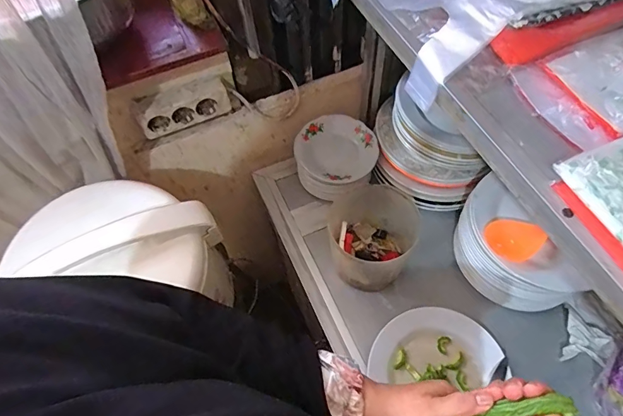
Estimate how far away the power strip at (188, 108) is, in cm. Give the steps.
Opposite edges: (137, 122), (227, 89)
Actual size ~ 16.3 cm
Size in pixels = sqrt((227 - 137)**2 + (122 - 89)**2) = 96 px
Focal length ~ 400 px
Depth = focal length * actual size / size in pixels = 400 * 16.3 / 96 = 67.9 cm
